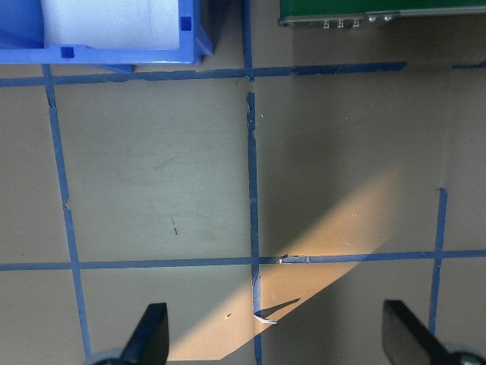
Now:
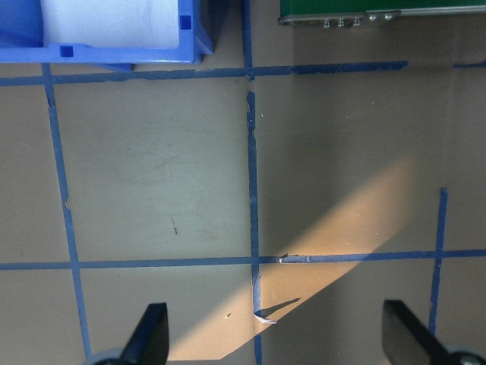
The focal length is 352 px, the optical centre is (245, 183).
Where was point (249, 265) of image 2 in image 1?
[249, 266]
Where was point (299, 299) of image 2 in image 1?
[299, 299]
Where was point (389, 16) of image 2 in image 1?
[389, 17]
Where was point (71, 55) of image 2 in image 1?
[72, 56]
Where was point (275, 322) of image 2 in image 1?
[275, 322]
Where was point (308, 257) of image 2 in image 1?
[308, 257]
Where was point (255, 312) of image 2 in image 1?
[255, 312]
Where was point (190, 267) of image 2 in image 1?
[190, 267]
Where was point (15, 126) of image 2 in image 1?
[16, 127]
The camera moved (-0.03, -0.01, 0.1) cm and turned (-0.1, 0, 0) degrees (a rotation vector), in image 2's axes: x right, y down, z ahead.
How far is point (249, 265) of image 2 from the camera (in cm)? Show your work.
Same point in image 1: (249, 266)
Lens distortion: small
Without the rotation = (249, 266) rotated by (0.1, 0, 0) degrees = (249, 265)
Disparity in x = 249 - 249 = 0 px, too small to triangulate
Estimated depth ≈ 47.1 cm
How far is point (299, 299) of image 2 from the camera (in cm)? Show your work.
Same point in image 1: (299, 299)
Lens distortion: small
Without the rotation = (299, 299) rotated by (0.1, 0, 0) degrees = (299, 298)
Disparity in y = 298 - 299 = -1 px, too small to triangulate
Estimated depth ≈ 48.1 cm
